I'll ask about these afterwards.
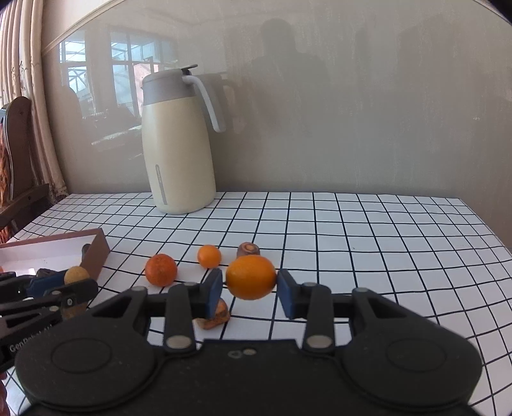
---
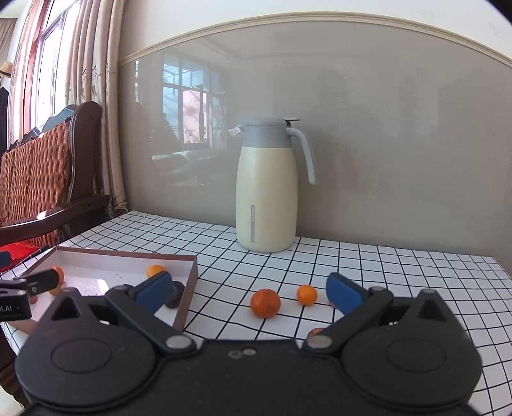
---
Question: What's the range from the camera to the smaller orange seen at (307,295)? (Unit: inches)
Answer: 13.1 inches

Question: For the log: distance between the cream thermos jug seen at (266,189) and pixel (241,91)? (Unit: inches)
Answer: 11.2 inches

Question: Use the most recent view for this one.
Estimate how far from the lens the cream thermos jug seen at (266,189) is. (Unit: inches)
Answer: 17.9 inches

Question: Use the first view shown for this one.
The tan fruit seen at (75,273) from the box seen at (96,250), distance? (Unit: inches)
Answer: 6.7 inches

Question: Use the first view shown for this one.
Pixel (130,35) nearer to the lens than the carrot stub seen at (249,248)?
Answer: no

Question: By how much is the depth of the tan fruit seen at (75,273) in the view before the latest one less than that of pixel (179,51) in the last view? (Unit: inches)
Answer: 15.9 inches

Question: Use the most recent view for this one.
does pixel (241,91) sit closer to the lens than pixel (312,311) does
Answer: no

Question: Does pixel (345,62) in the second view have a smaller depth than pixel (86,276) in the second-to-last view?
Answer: no

